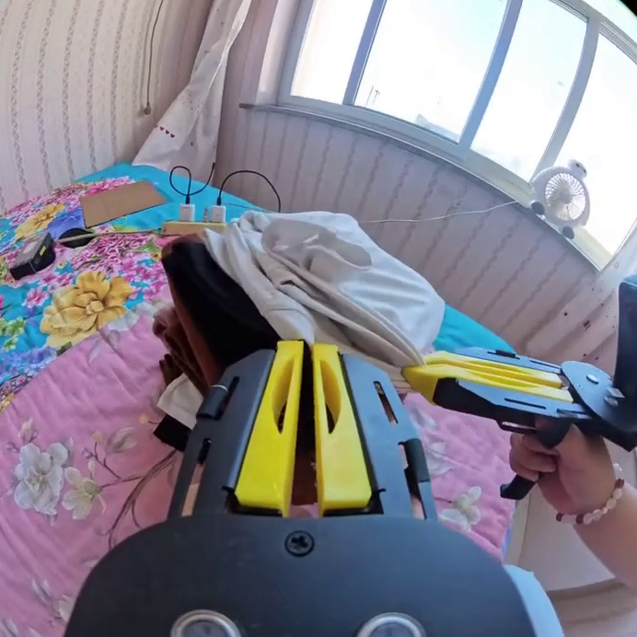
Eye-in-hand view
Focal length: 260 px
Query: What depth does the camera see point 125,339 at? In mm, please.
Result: Roughly 397 millimetres.
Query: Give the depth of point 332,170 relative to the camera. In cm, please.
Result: About 116.4 centimetres.
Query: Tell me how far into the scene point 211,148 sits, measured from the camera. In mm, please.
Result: 1260 millimetres.
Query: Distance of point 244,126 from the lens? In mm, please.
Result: Roughly 1212 millimetres.
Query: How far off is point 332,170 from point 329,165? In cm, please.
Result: Approximately 3.3 centimetres.
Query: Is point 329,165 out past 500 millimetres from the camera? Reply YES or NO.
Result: YES
